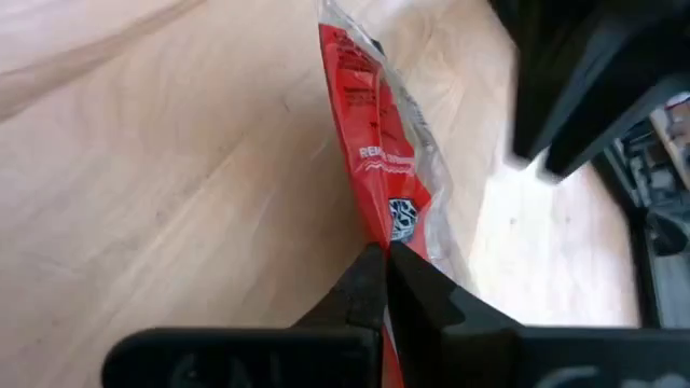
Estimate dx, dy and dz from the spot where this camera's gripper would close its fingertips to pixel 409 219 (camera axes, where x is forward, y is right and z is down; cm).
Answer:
(0.9, 1.1, -1.1)

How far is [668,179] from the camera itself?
2947 mm

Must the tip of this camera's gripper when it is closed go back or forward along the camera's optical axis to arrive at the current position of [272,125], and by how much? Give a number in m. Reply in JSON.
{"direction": "forward", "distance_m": 0.031}

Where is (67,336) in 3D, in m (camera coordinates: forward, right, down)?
(0.084, -0.068, 0.035)

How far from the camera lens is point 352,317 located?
0.061 meters

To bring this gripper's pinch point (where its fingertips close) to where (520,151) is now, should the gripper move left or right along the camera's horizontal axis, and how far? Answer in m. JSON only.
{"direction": "right", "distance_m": 0.063}

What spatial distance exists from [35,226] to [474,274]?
0.642 ft

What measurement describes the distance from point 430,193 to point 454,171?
95 mm

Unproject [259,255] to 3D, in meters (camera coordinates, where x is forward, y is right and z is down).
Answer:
(0.121, -0.030, 0.021)

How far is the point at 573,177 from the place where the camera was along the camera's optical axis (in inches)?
14.39

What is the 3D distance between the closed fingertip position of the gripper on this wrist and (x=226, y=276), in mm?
50

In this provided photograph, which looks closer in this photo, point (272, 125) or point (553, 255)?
point (272, 125)

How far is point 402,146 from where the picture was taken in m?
0.128

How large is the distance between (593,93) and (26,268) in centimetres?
20.5

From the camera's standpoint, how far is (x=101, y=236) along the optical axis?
9.4cm

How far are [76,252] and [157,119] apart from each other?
4.7cm

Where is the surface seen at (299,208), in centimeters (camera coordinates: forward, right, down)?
(13.8, -1.9, 0.5)

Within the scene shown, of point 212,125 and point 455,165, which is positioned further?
point 455,165

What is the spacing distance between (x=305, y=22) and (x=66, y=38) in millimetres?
99

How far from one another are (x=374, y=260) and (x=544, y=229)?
0.249 metres

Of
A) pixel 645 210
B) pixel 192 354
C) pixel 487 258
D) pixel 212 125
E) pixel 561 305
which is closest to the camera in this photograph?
pixel 192 354

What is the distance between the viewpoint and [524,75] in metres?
0.145

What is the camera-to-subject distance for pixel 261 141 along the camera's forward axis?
134 millimetres

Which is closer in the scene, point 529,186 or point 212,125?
point 212,125

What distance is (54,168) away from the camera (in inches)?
3.60

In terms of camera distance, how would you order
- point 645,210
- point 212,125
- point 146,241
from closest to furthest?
point 146,241
point 212,125
point 645,210

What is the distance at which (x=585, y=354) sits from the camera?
0.114ft
